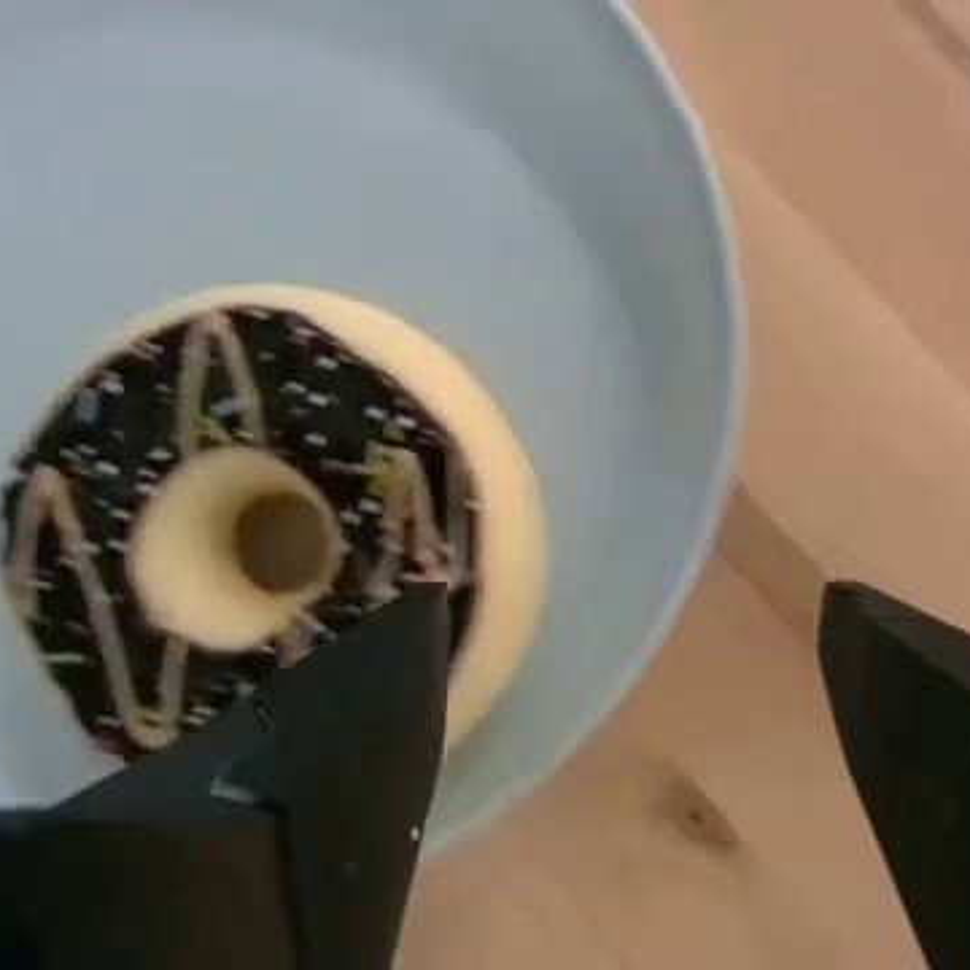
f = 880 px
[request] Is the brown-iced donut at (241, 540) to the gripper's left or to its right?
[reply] left
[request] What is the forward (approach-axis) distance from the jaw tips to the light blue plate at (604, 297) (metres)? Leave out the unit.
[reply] 0.067
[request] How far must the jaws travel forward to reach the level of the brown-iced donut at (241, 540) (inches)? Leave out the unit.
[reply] 1.2
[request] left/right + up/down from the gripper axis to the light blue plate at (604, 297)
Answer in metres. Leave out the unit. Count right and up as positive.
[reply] -0.005, 0.030
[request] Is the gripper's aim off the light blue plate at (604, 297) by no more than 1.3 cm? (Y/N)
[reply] N
